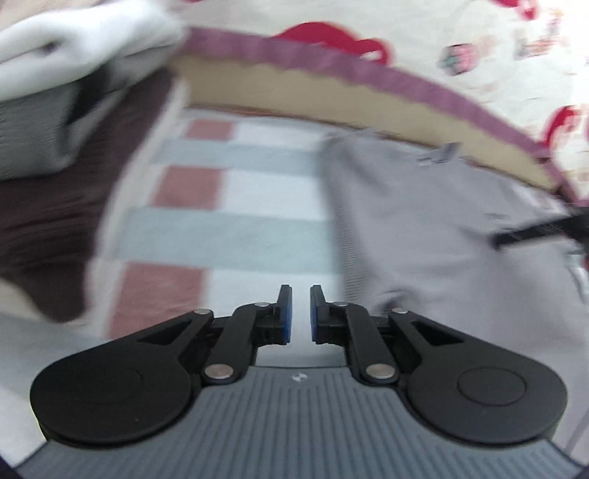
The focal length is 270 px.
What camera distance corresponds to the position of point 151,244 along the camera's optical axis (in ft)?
0.685

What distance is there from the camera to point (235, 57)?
1.104 ft

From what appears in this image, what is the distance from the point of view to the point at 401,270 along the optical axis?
9.91 inches

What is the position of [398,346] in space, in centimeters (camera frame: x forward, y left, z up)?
(7.9, -3.3, -3.7)

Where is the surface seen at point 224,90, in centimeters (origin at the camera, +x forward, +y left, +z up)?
(37.4, 11.3, 21.7)

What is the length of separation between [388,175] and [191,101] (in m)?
0.323

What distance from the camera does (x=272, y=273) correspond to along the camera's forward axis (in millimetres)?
221

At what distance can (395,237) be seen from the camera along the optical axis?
0.286 metres

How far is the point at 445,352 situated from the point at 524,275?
409 mm

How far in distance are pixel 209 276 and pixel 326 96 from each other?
0.340 meters

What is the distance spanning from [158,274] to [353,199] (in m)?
0.224

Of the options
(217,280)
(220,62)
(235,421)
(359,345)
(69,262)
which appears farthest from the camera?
(220,62)

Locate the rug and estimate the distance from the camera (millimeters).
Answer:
(228, 228), 243 millimeters

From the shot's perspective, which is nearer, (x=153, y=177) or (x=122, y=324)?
(x=122, y=324)

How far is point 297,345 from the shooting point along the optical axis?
178mm

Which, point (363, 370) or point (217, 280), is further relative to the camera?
point (217, 280)

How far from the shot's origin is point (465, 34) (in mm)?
318

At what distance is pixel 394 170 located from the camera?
0.393 meters
